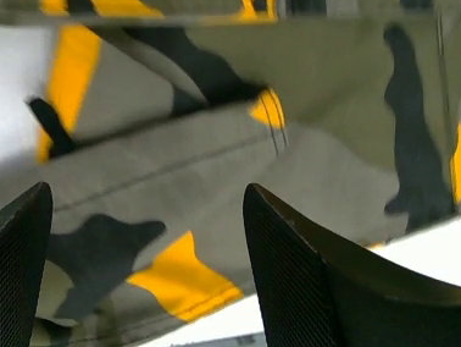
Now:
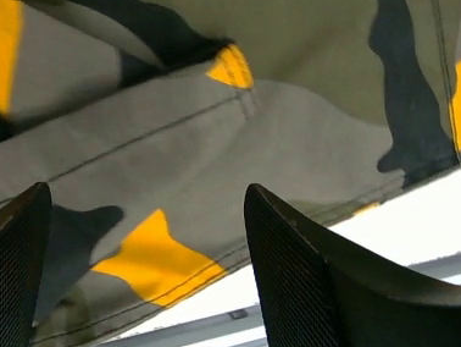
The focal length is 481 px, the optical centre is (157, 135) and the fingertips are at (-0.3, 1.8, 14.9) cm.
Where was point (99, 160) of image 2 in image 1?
[148, 180]
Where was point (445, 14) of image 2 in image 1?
[450, 80]
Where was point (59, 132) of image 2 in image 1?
[114, 152]
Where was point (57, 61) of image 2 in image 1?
[122, 91]
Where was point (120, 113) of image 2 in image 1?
[168, 139]
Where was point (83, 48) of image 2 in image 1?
[145, 81]
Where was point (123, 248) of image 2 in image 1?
[155, 264]
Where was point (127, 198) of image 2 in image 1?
[169, 216]
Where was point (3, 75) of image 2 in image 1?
[74, 98]
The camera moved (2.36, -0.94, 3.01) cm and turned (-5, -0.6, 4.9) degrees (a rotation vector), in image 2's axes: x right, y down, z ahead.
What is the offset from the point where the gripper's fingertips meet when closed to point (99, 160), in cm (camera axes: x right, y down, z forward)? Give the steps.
Same point in image 1: (148, 180)
Lens distortion: small
With the camera's turn undone = (148, 180) rotated by (5, 0.6, -4.9) degrees = (155, 138)
Disparity in x = 155 - 99 = 56 px
Pixels from centre = 155 - 157 = -2 px
Depth = (focal length * move right - pixels from centre * move ahead) / disparity = (481 * 2.36 - (-2) * 3.01) / 56 = (1135.16 - (-6.02)) / 56 = 1141.18 / 56 = 20.4 cm
Right of the camera = (x - centre x) * depth / focal length = (99 - 157) * 20.4 / 481 = -2.5 cm
Down from the camera = (y - centre y) * depth / focal length = (160 - 135) * 20.4 / 481 = 1.1 cm
From the fingertips = (right, down, depth) - fingertips = (-2.5, 1.1, 20.4) - (-0.3, 1.8, 14.9) = (-2.2, -0.7, 5.5) cm
Between the fingers? no
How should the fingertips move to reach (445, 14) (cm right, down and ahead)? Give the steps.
Same point in image 1: (450, 80)
Lens distortion: small
With the camera's turn undone = (450, 80) rotated by (5, 0.6, -4.9) degrees = (454, 11)
Disparity in x = 454 - 445 = 9 px, too small to triangulate
Depth ≈ 22.6 cm
Right of the camera ≈ 13.7 cm
Down from the camera ≈ -5.8 cm
From the fingertips = (right, down, depth) - fingertips = (13.7, -5.8, 22.6) - (-0.3, 1.8, 14.9) = (14.0, -7.6, 7.7) cm
Between the fingers? no
